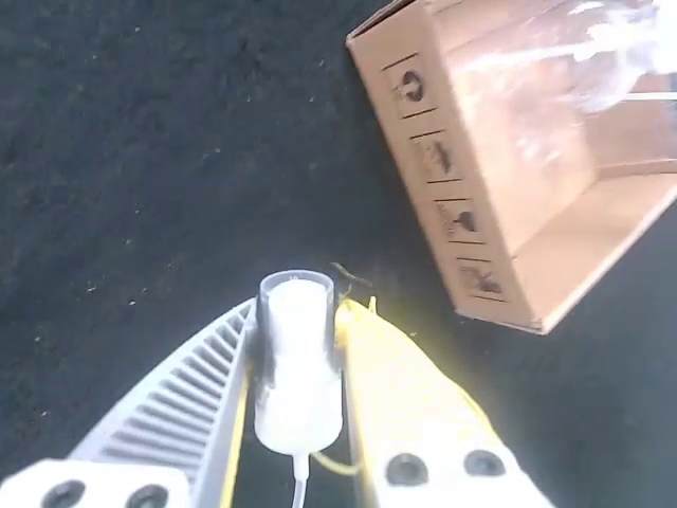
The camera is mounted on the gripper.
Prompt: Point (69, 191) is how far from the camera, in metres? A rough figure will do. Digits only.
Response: 0.17

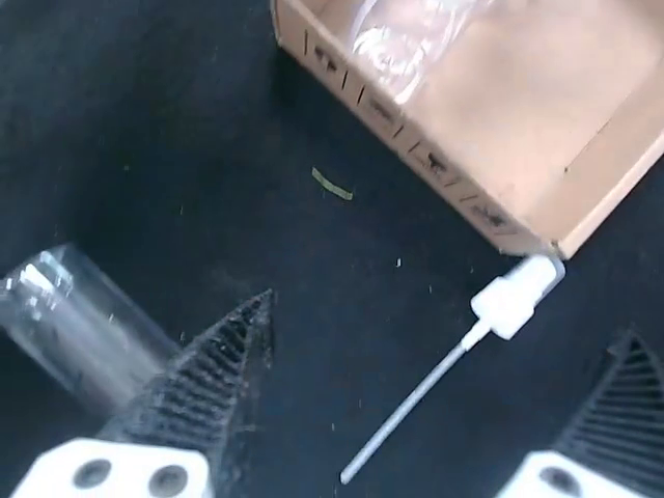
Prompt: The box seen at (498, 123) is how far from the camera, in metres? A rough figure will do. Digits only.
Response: 0.23

